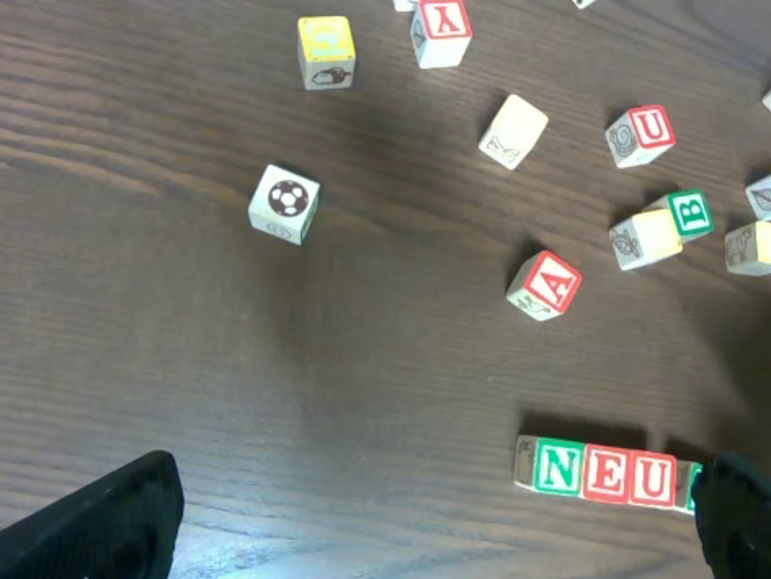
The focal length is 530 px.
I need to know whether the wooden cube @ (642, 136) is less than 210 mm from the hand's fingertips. nope
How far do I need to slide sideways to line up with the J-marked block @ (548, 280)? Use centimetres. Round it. Close to 7 cm to the right.
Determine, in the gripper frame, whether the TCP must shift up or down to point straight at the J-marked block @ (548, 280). Shift down.
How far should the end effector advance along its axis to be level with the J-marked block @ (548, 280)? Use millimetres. I'd say 218 mm.
